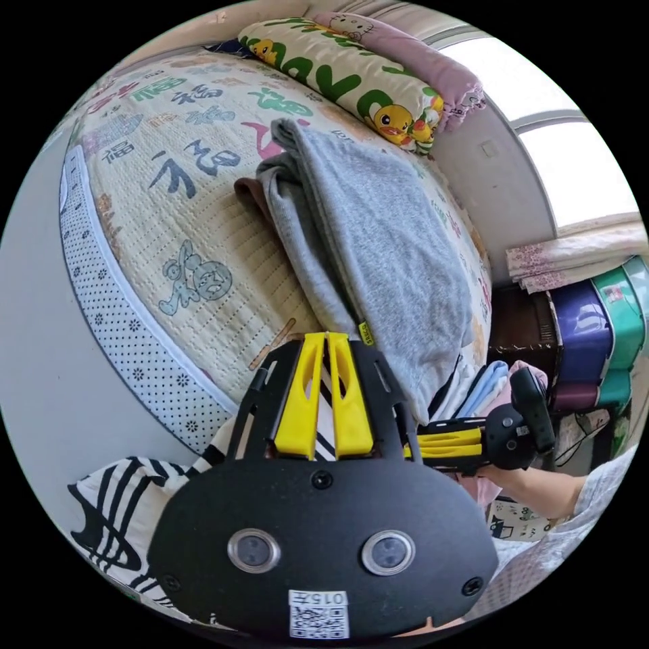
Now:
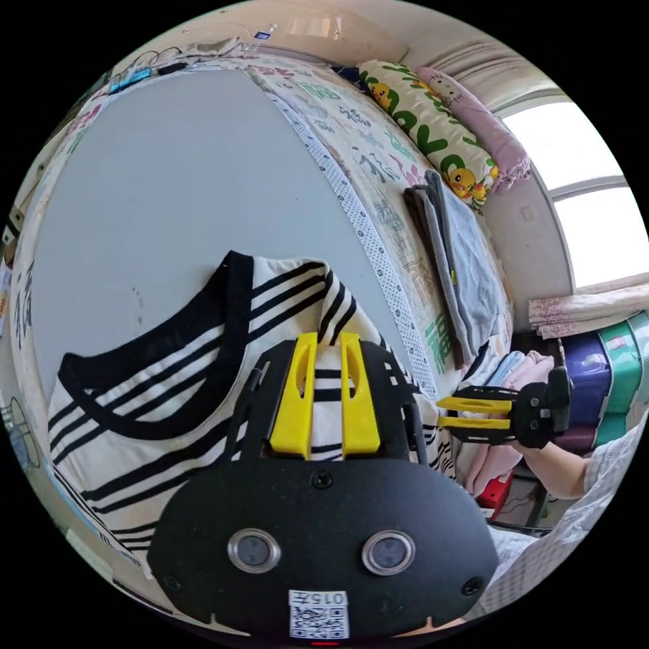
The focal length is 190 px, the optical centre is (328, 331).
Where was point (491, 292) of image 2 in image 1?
[455, 301]
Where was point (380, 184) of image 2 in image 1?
[182, 204]
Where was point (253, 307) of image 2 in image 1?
out of view
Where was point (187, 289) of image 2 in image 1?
out of view
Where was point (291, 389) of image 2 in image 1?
moved
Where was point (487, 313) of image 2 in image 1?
[448, 344]
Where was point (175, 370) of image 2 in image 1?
out of view
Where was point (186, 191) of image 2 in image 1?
out of view
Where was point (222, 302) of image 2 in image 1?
out of view
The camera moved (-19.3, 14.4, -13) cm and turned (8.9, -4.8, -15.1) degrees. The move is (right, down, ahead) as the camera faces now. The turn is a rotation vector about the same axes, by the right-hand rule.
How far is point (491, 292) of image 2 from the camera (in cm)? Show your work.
Same point in image 1: (455, 301)
Lens distortion: too large to triangulate
Depth by eye: about 36.5 cm
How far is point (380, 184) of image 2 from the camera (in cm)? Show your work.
Same point in image 1: (182, 204)
Lens distortion: too large to triangulate
Depth by eye: about 28.7 cm
